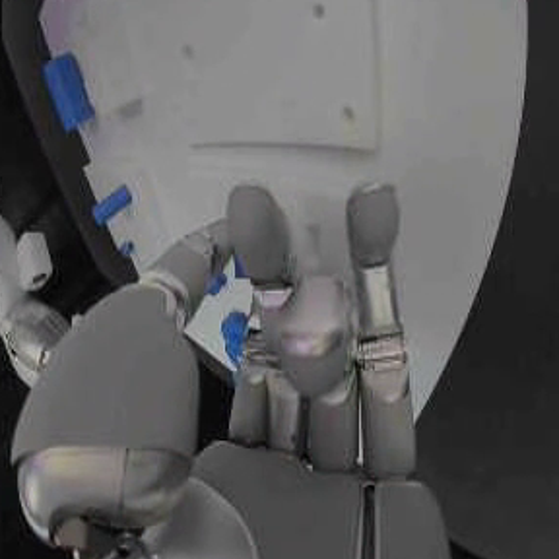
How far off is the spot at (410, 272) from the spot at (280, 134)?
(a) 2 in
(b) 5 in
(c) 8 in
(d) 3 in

d

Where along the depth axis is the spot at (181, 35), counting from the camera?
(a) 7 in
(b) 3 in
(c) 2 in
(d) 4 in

d

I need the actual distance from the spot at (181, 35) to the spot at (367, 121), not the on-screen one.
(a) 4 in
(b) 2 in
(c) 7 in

a

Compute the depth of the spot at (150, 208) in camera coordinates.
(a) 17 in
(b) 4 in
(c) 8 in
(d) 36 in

c

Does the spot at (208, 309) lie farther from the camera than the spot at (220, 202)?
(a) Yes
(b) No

a

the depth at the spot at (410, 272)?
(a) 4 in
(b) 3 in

a

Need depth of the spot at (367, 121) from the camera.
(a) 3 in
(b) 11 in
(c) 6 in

a

